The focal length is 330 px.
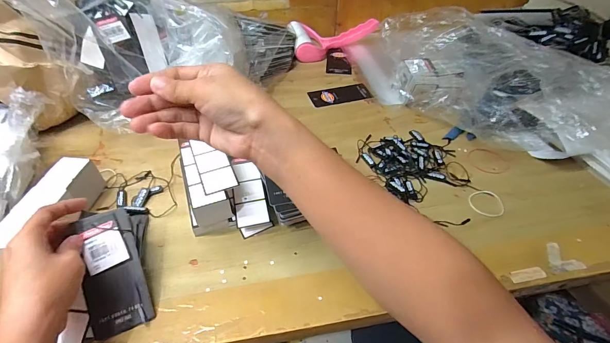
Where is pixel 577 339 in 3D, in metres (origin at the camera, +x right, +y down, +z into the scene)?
(0.607, 0.375, 0.725)

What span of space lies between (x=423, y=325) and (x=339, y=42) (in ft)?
1.966

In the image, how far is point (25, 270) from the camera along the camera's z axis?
23.3 centimetres

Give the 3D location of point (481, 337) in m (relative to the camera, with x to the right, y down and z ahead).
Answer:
(0.110, 0.103, 0.202)

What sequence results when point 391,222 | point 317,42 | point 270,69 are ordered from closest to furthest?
point 391,222 → point 270,69 → point 317,42

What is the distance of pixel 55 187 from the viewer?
352mm

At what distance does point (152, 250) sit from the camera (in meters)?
0.348

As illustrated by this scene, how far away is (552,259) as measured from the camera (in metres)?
0.347

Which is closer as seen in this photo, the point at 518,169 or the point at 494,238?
the point at 494,238

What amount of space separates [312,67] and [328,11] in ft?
0.552

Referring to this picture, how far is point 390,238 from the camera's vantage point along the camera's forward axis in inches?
8.69

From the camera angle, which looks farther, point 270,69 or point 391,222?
point 270,69

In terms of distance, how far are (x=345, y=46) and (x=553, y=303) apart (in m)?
0.760

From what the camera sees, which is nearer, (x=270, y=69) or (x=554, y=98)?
(x=554, y=98)

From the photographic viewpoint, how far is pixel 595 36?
0.516 metres

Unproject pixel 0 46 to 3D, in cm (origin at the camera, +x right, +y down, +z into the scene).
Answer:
(-38.9, -15.9, 41.6)

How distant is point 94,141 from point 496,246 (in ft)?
1.797

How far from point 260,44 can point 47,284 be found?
0.493 meters

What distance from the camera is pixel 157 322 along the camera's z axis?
29.7 cm

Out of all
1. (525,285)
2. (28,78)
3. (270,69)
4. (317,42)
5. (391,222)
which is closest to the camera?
(391,222)

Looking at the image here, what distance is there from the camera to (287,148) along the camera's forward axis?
22.7cm

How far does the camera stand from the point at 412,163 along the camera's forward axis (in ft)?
1.448

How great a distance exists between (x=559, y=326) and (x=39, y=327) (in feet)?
3.116
